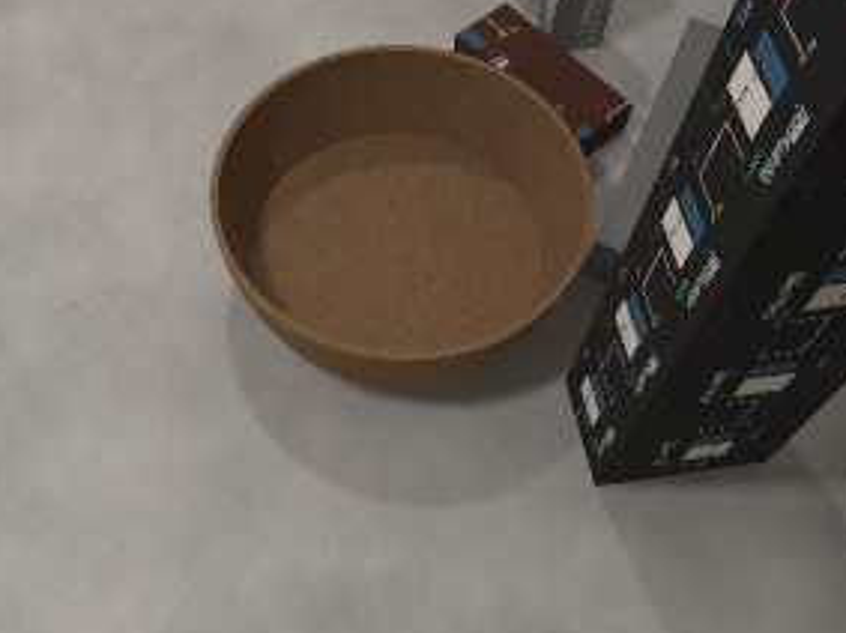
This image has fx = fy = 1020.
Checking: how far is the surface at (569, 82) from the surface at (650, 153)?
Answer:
5 centimeters
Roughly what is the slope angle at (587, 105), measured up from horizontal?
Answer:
0 degrees
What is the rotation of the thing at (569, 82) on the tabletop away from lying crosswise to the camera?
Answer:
49 degrees
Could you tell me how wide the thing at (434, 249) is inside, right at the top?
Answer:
14 centimeters
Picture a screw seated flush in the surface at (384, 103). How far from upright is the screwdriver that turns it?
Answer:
75 degrees
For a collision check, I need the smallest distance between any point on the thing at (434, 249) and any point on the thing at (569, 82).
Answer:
2 centimeters
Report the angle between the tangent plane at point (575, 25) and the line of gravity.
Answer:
0 degrees
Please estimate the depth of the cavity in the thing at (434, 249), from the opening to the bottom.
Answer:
4 centimeters
